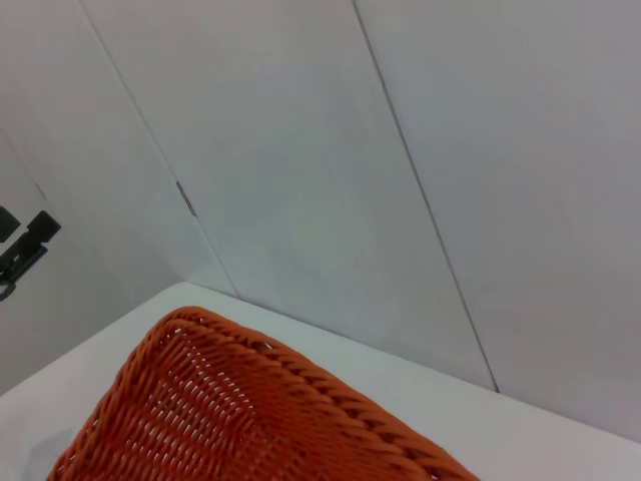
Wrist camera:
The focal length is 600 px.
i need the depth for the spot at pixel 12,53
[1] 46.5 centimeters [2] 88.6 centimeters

[2] 88.6 centimeters

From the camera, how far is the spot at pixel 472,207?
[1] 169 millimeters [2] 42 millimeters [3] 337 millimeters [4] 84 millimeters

[3] 337 millimeters

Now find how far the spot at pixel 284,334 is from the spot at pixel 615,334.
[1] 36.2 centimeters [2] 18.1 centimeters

[1] 36.2 centimeters

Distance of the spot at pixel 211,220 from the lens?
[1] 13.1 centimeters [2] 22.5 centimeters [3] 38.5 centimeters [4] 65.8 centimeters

[4] 65.8 centimeters

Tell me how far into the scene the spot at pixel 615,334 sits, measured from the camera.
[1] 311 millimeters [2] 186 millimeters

[1] 311 millimeters

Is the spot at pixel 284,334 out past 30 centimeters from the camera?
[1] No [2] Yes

[2] Yes

